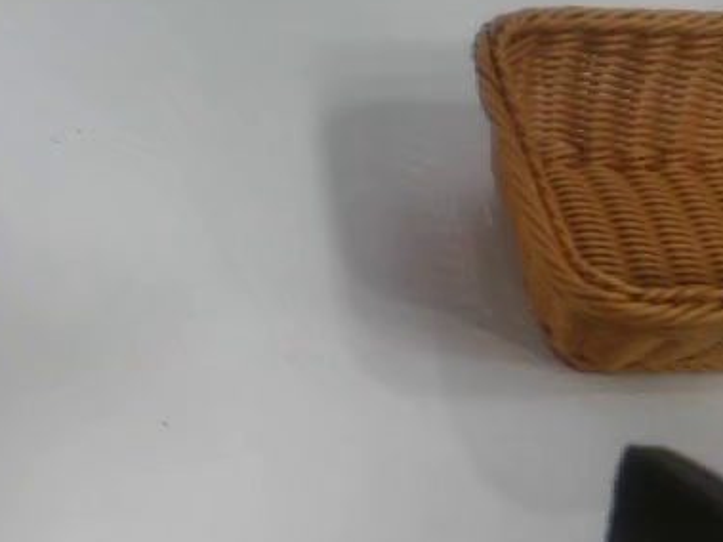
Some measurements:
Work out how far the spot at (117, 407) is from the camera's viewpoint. Maybe 0.423m.
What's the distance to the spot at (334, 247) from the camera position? Close to 0.504m.
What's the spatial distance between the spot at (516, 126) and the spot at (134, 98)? Somewhere around 0.224m.
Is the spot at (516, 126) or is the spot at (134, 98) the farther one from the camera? The spot at (134, 98), I'd say.
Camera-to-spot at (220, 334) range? Roughly 0.457m from the viewpoint.
